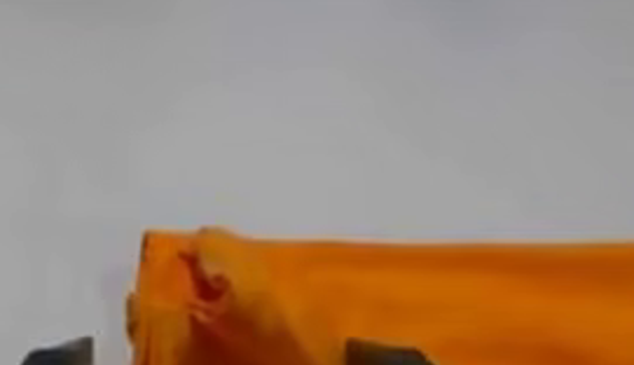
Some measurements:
Work out how far the point at (356, 221) is from the point at (492, 129). Give it in metres. Answer: It's about 0.120 m.
what depth is the point at (223, 338) at
Give it in metres. Answer: 0.249 m.
closer one? the point at (492, 129) / the point at (356, 221) Answer: Closer: the point at (356, 221)
Camera-to-point at (513, 92) range? Give it in metres. Answer: That's 0.451 m.
What's the camera depth reading for the point at (506, 302)? Give it in metres. Answer: It's about 0.290 m away.
Can you estimate how far the point at (216, 47) is from the point at (223, 338)? Give it in metres. Answer: I'd say 0.252 m.
